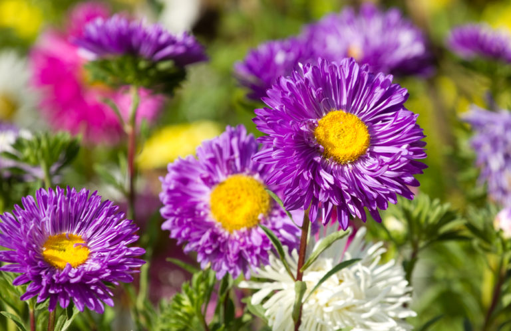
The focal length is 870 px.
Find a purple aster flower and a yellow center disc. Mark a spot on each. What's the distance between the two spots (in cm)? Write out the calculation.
Purple aster flower: at (340, 139), depth: about 30.4 cm
Yellow center disc: at (239, 202), depth: about 34.3 cm
Offset in the image plane: about 4.3 cm
Depth offset = 34.3 - 30.4 = 3.9 cm
Straight-line distance = sqrt(offset in the image plane^2 + depth offset^2) = sqrt(4.3^2 + 3.9^2) = 5.8 cm
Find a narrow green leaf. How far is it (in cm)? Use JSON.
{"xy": [277, 248], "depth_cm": 30.6}
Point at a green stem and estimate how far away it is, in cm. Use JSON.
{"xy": [132, 152], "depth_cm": 39.3}
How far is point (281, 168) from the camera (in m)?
0.291
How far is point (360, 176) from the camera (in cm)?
30.2
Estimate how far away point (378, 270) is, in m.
0.338
